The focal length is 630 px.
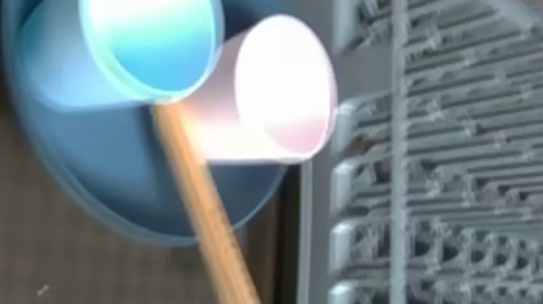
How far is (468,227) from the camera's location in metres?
0.577

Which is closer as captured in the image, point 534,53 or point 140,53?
point 140,53

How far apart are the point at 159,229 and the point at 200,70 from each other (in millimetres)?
91

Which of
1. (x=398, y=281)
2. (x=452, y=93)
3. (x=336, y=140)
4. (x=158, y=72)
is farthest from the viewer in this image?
(x=452, y=93)

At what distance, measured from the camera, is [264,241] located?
1.442 ft

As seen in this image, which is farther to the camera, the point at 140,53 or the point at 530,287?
the point at 530,287

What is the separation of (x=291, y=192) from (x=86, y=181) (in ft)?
0.527

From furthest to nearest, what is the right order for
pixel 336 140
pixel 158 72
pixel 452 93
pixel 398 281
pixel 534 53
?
pixel 534 53 → pixel 452 93 → pixel 336 140 → pixel 398 281 → pixel 158 72

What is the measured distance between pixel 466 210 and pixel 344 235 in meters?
0.162

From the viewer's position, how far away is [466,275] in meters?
0.610

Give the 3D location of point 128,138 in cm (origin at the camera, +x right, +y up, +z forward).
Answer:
(-8.5, 0.8, 36.9)

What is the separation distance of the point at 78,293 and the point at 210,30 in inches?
6.12

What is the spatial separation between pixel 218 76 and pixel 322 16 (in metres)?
0.155

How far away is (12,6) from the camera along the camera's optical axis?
0.282 m

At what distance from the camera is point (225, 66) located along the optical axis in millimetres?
325

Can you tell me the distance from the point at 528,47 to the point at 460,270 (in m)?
0.221

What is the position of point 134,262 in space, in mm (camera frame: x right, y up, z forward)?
(-81, -65, 361)

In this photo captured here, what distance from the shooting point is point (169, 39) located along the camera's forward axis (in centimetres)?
31.2

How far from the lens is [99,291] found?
1.115ft

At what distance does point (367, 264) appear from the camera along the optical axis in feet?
1.337

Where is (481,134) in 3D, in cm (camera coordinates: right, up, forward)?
(16.4, 1.1, 54.6)

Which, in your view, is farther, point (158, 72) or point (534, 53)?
point (534, 53)

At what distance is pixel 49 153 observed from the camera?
0.947 feet
